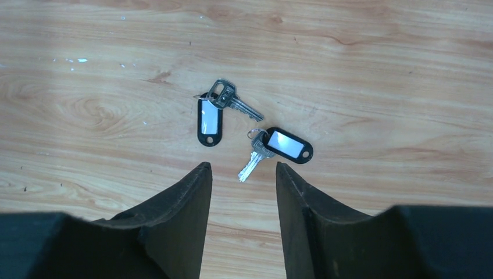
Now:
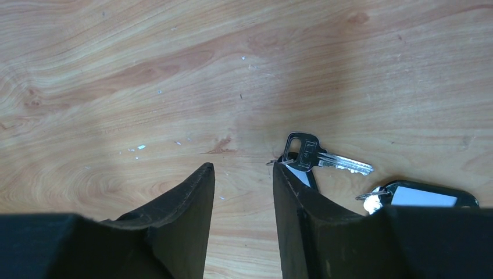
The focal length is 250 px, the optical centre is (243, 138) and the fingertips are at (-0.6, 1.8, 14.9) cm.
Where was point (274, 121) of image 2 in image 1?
[207, 68]
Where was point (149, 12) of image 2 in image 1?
out of view
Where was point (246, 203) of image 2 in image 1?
[164, 131]
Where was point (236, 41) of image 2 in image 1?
[200, 4]
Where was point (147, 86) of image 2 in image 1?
[113, 10]
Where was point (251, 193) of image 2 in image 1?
[172, 123]
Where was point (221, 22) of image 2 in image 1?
out of view
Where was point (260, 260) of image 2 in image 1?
[159, 187]
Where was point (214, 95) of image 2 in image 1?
[169, 35]
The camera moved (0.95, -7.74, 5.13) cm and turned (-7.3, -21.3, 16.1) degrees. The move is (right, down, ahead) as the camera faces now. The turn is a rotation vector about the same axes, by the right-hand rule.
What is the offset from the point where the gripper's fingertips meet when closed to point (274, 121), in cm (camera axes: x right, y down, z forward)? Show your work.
In image 1: (207, 68)
Lens distortion: small
Without the rotation = (207, 68) rotated by (7.3, 21.3, -16.1) degrees = (277, 32)
Parallax in y = 32 − 121 = -89 px
Pixels from centre = 32 − 138 = -106 px
Depth = (focal length × move down − pixels from centre × move ahead) ÷ parallax = (250 × (-7.74) − (-106) × 5.13) ÷ (-89) = (-1935 − (-543.78)) ÷ (-89) = -1391.22 ÷ (-89) = 15.6 cm
Right of the camera = (x − centre x) × depth ÷ focal length = (274 − 243) × 15.6 ÷ 250 = 1.9 cm
Down from the camera = (y − centre y) × depth ÷ focal length = (121 − 138) × 15.6 ÷ 250 = -1.1 cm
From the fingertips = (right, down, depth) − fingertips = (1.9, -1.1, 15.6) − (-0.6, 1.8, 14.9) = (2.5, -2.9, 0.7) cm
If I closed now, would that point be between the fingertips? no
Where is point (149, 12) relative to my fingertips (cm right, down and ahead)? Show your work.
In image 1: out of view, so can't triangulate
Depth by eye ≈ 16.0 cm
Right of the camera = (x − centre x) × depth ÷ focal length = (149 − 243) × 16.0 ÷ 250 = -6.0 cm
Down from the camera = (y − centre y) × depth ÷ focal length = (12 − 138) × 16.0 ÷ 250 = -8.1 cm
From the fingertips = (right, down, depth) − fingertips = (-6.0, -8.1, 16.0) − (-0.6, 1.8, 14.9) = (-5.4, -9.9, 1.1) cm
If I closed now, would that point be between the fingertips? no
